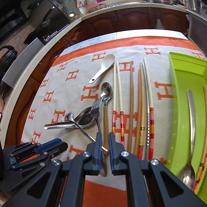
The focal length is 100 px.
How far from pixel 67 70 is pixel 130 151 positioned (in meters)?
0.333

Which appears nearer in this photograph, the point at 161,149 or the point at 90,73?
the point at 161,149

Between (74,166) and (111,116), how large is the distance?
0.442 feet

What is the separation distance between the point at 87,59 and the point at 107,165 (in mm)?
325

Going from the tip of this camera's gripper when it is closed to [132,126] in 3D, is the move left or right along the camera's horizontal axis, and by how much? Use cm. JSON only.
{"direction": "right", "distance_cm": 4.8}

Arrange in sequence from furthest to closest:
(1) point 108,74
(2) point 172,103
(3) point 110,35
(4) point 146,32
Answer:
1. (3) point 110,35
2. (4) point 146,32
3. (1) point 108,74
4. (2) point 172,103

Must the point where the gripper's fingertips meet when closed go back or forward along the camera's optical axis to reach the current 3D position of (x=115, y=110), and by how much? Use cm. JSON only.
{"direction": "forward", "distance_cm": 5.7}

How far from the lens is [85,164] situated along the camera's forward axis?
2.65 inches

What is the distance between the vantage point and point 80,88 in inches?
10.09

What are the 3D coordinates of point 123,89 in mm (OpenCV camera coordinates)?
(43, -30, 205)

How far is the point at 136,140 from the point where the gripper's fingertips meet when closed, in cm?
5.5

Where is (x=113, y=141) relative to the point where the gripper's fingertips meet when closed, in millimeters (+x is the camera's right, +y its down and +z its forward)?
(8, -5, -30)

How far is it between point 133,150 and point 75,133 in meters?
0.122

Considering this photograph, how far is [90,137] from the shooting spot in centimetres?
17.6

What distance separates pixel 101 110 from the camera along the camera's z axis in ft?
0.651

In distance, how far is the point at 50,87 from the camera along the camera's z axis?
0.326 metres

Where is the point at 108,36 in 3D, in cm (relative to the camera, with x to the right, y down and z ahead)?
(2.1, -32.2, 38.5)

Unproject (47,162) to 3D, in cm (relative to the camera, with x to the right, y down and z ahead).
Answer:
(-8.0, 8.1, 10.1)

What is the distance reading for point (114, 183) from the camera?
0.121m

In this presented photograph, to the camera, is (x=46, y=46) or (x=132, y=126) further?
(x=46, y=46)

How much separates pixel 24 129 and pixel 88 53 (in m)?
0.403

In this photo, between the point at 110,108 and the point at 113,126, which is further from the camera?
the point at 110,108

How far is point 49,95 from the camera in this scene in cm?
30.5

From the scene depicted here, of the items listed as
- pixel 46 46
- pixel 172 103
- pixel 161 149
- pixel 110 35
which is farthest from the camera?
pixel 46 46

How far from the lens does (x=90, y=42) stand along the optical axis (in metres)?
0.414

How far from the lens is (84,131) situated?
18.6 centimetres

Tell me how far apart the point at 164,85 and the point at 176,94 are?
60mm
